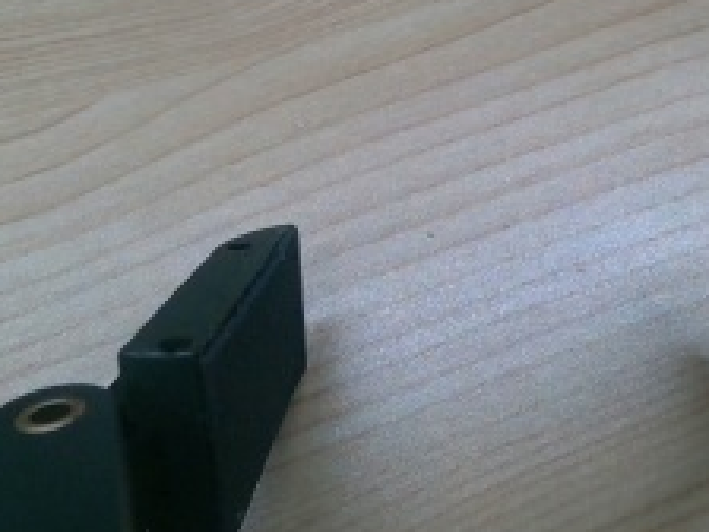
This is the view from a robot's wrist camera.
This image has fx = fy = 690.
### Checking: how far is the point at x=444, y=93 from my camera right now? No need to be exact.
~13 centimeters

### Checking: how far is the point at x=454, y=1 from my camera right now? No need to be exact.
~15 centimeters

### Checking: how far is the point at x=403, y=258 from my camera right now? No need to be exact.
~12 centimeters

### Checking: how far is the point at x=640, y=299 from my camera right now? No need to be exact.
~11 centimeters

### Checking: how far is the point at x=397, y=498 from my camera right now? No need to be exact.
~10 centimeters

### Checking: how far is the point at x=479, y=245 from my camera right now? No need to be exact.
~12 centimeters

